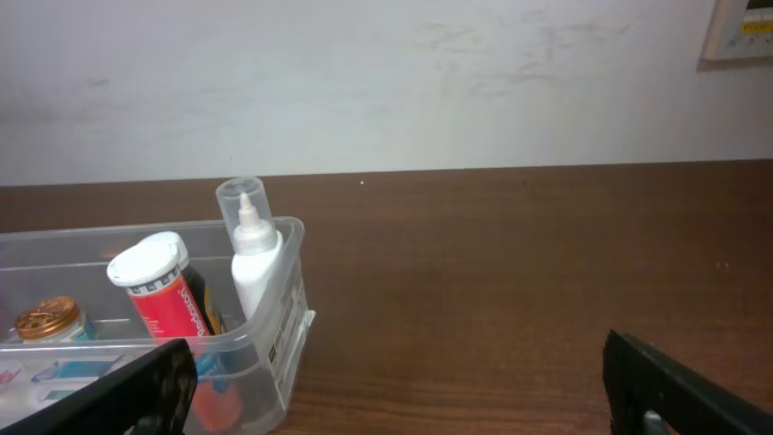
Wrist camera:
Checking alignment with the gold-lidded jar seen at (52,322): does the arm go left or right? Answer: left
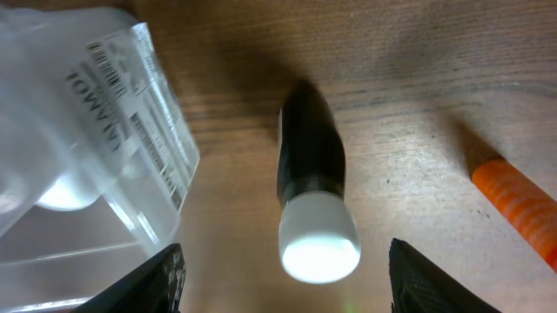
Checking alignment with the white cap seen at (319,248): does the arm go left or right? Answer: right
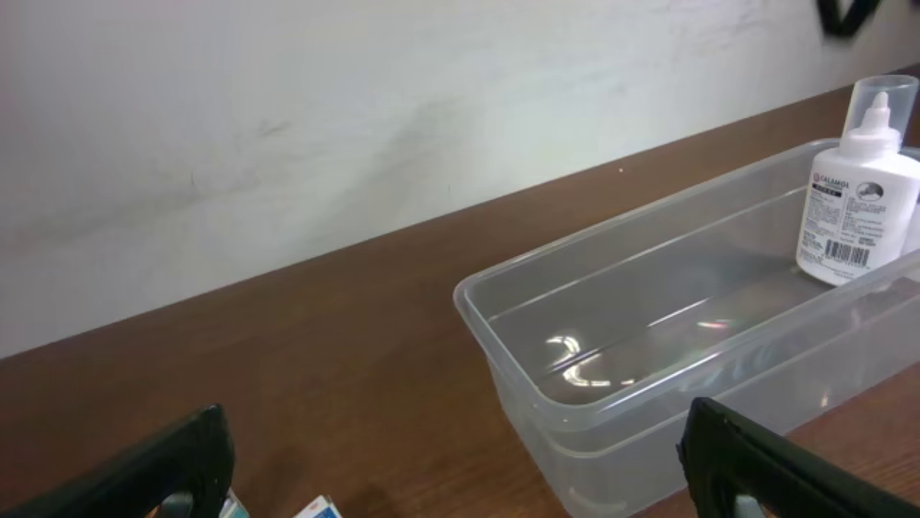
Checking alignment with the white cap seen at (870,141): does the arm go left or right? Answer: right
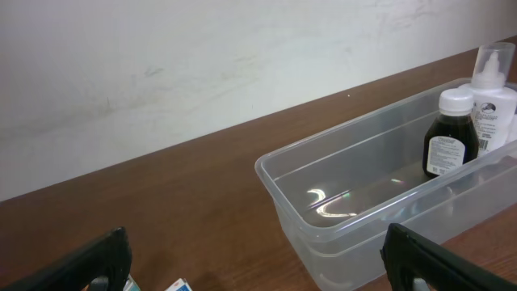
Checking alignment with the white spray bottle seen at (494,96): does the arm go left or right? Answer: right
